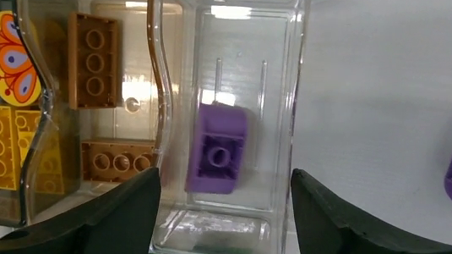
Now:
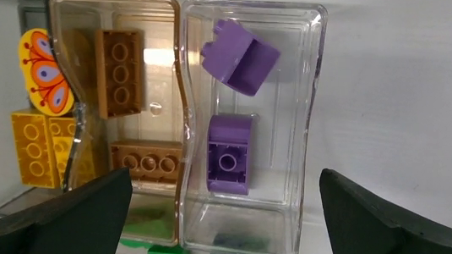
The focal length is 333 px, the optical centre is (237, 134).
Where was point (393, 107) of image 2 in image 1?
[387, 101]
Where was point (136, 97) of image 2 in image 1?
[111, 90]
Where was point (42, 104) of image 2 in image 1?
[7, 93]
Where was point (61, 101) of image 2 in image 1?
[28, 89]
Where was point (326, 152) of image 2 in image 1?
[316, 152]
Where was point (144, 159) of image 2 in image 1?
[117, 158]
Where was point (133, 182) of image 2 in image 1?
[106, 184]
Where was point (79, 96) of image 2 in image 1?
[46, 80]
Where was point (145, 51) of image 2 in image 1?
[124, 42]
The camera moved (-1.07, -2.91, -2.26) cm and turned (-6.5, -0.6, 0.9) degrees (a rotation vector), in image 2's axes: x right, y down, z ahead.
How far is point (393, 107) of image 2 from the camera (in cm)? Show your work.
Match in image 1: (387, 101)
Lens distortion: small
With the camera's turn undone = (387, 101) rotated by (6.5, 0.6, -0.9) degrees = (393, 60)
Disparity in y = 60 - 107 = -47 px
Pixels from centre = 60 - 134 = -74 px
Depth = (focal length * move down - pixels from centre * move ahead) / disparity = (333 * (-2.91) - (-74) * (-2.26)) / (-47) = (-969.03 - 167.24) / (-47) = -1136.27 / (-47) = 24.2 cm
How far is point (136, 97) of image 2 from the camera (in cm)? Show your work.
Match in image 1: (111, 90)
Lens distortion: small
With the camera's turn undone = (111, 90) rotated by (6.5, 0.6, -0.9) degrees = (111, 53)
Disparity in y = 53 - 97 = -44 px
Pixels from centre = 53 - 134 = -81 px
Depth = (focal length * move down - pixels from centre * move ahead) / disparity = (333 * (-2.91) - (-81) * (-2.26)) / (-44) = (-969.03 - 183.06) / (-44) = -1152.09 / (-44) = 26.2 cm
